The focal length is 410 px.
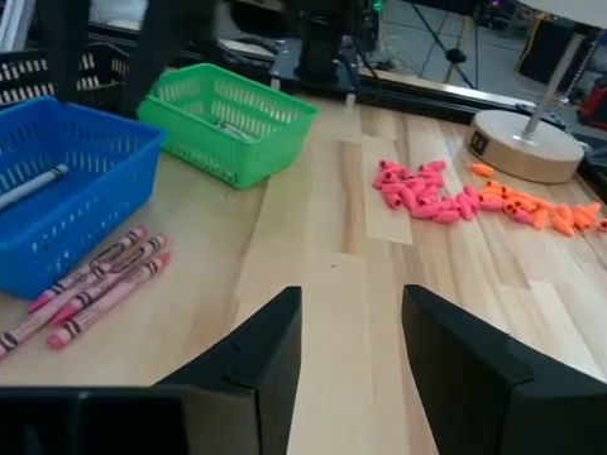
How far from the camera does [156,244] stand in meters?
0.292

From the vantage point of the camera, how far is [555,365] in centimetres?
6.2

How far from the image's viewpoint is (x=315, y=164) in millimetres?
429

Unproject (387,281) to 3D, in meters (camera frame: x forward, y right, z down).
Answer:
(0.307, 0.063, 0.040)

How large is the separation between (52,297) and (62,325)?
19mm

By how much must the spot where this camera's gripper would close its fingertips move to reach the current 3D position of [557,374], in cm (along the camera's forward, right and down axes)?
(-5.0, 2.3, 0.3)

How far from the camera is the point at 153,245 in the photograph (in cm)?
29.2

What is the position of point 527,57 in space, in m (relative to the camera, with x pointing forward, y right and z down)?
(3.541, 1.989, -1.507)

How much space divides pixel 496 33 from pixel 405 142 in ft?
14.843

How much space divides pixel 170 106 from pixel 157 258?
0.142m

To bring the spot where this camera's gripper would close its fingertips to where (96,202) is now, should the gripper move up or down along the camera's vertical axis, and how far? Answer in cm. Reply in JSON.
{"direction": "up", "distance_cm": 3.5}

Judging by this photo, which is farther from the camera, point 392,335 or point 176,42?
point 392,335

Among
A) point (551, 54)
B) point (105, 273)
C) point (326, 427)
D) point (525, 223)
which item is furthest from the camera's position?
point (551, 54)

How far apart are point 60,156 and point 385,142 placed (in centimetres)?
34.2

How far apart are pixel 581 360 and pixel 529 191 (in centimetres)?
23.5

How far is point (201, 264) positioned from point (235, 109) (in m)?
0.219

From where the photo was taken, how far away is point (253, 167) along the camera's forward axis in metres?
0.358

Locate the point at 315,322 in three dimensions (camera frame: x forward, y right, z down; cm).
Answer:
(26.6, 0.8, 6.2)

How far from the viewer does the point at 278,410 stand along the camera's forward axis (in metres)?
0.075

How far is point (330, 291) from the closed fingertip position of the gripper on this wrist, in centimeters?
18.4

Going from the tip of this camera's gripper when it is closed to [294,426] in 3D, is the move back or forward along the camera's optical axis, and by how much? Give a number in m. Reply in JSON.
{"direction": "forward", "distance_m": 0.102}

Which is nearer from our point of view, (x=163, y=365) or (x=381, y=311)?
(x=163, y=365)

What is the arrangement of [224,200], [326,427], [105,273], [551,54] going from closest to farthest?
[326,427], [105,273], [224,200], [551,54]

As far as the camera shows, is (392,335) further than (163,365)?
Yes

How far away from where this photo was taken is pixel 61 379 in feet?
0.700

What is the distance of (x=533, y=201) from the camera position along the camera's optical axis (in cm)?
41.5

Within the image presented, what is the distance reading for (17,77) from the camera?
41.1cm
